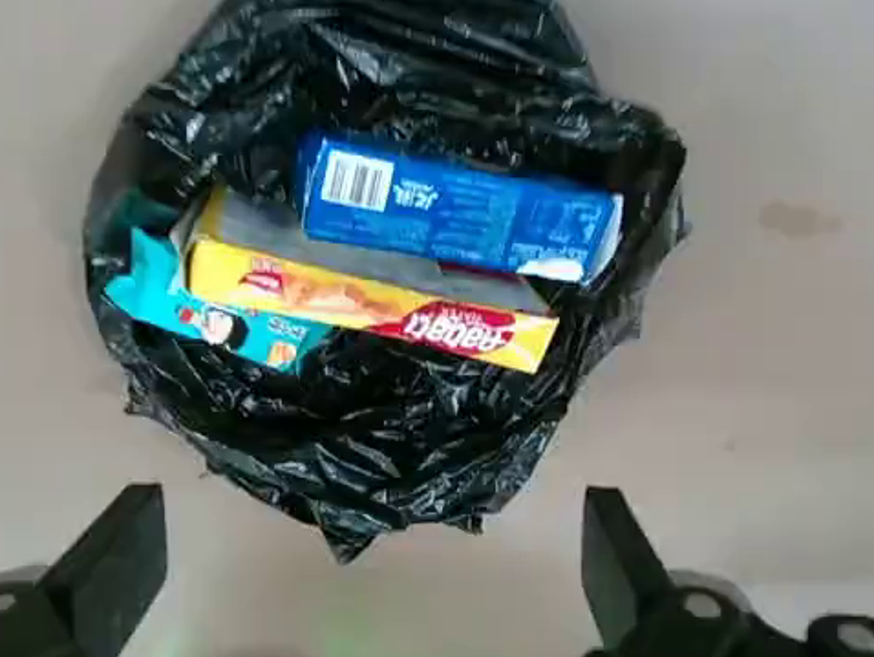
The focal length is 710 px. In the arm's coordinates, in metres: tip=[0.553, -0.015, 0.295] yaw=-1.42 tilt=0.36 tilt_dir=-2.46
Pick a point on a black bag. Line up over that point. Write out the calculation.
Black bag: at (432, 46)
Going straight down, the gripper lands at: (320, 175)
Error right in the picture ≈ 0.066 m
Error up in the picture ≈ 0.059 m
Picture right, in the arm's axes = (cos(yaw), sin(yaw)) = (cos(-1.42), sin(-1.42)) = (0.150, -0.989)
Picture up, in the arm's axes = (-sin(yaw), cos(yaw)) = (0.989, 0.150)
Move = error right · picture right + error up · picture up = 0.066 · (0.150, -0.989) + 0.059 · (0.989, 0.150) = (0.068, -0.056) m
New position = tip + move = (0.553, -0.015) + (0.068, -0.056) = (0.621, -0.071) m
Distance to move = √(0.068² + (-0.056)²) = 0.088 m
Lined up before the move (within 0.02 m)? 0.088 ≥ 0.02, so no
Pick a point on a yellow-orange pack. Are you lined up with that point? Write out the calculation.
Yellow-orange pack: at (253, 258)
Going straight down, the gripper lands at: (320, 175)
Error right in the picture ≈ -0.036 m
Error up in the picture ≈ -0.032 m
Picture right, in the arm's axes = (cos(yaw), sin(yaw)) = (cos(-1.42), sin(-1.42)) = (0.150, -0.989)
Picture up, in the arm's axes = (-sin(yaw), cos(yaw)) = (0.989, 0.150)
Move = error right · picture right + error up · picture up = -0.036 · (0.150, -0.989) + (-0.032) · (0.989, 0.150) = (-0.037, 0.031) m
New position = tip + move = (0.553, -0.015) + (-0.037, 0.031) = (0.516, 0.016) m
Distance to move = √((-0.037)² + 0.031²) = 0.048 m
Lined up (within 0.02 m)? 0.048 ≥ 0.02, so no
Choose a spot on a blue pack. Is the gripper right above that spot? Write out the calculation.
Blue pack: at (366, 194)
Going straight down, the gripper lands at: (320, 175)
Error right in the picture ≈ 0.023 m
Error up in the picture ≈ -0.013 m
Picture right, in the arm's axes = (cos(yaw), sin(yaw)) = (cos(-1.42), sin(-1.42)) = (0.150, -0.989)
Picture up, in the arm's axes = (-sin(yaw), cos(yaw)) = (0.989, 0.150)
Move = error right · picture right + error up · picture up = 0.023 · (0.150, -0.989) + (-0.013) · (0.989, 0.150) = (-0.009, -0.025) m
New position = tip + move = (0.553, -0.015) + (-0.009, -0.025) = (0.544, -0.040) m
Distance to move = √((-0.009)² + (-0.025)²) = 0.027 m
Lined up (within 0.02 m)? 0.027 ≥ 0.02, so no
